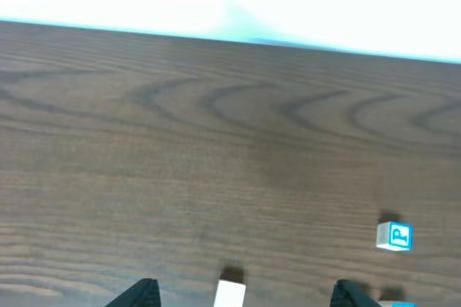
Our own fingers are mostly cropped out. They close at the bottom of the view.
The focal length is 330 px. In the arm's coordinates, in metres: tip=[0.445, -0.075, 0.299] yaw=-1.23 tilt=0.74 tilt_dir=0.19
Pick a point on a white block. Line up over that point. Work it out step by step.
White block: pixel (230, 294)
Spot straight below the gripper: (205, 279)
Gap right in the picture ≈ 0.027 m
Gap up in the picture ≈ -0.016 m
Picture right, in the arm's axes = (cos(yaw), sin(yaw)) = (cos(-1.23), sin(-1.23)) = (0.334, -0.942)
Picture up, in the arm's axes = (-sin(yaw), cos(yaw)) = (0.942, 0.334)
Move = gap right × picture right + gap up × picture up = 0.027 × (0.334, -0.942) + (-0.016) × (0.942, 0.334) = (-0.006, -0.031) m
Target = tip + move = (0.445, -0.075) + (-0.006, -0.031) = (0.439, -0.106) m
Distance to move = √((-0.006)² + (-0.031)²) = 0.032 m
Lined up before the move (within 0.02 m)? 0.032 ≥ 0.02, so no
